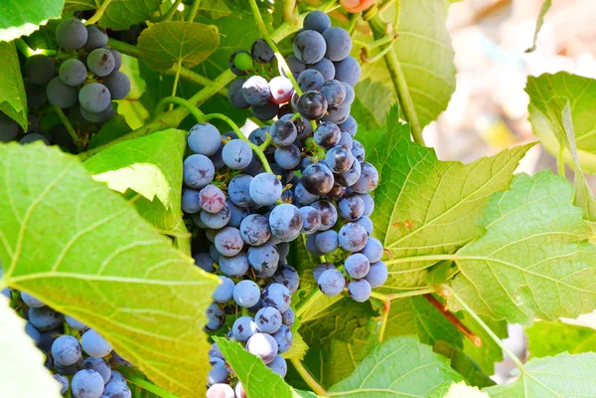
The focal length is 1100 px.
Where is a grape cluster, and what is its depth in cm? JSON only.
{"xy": [77, 73], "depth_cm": 43.2}
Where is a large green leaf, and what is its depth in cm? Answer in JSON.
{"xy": [428, 199], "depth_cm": 48.3}
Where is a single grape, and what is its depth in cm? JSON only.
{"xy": [285, 222], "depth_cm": 40.5}
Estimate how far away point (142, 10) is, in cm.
46.4
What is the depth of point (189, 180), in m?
0.411
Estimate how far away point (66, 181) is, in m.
0.348
